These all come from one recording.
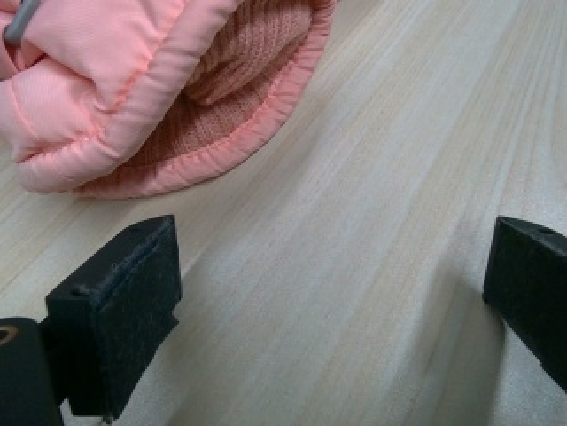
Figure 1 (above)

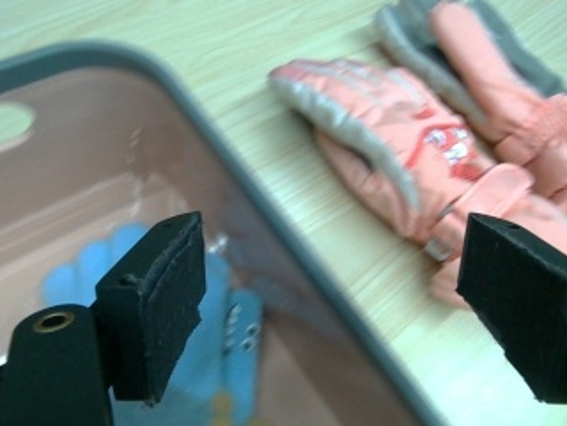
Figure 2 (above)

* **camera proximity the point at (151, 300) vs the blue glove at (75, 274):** point at (151, 300)
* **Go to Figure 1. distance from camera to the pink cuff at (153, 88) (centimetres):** 8.2
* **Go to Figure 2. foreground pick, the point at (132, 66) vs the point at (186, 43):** point at (132, 66)
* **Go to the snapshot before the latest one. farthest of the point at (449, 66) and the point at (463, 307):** point at (449, 66)
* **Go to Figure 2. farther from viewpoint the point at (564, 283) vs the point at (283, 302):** point at (283, 302)
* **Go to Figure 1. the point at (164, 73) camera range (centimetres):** 8.2
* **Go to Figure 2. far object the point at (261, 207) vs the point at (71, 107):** point at (71, 107)
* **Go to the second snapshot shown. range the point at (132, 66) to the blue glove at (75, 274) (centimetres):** 10.3
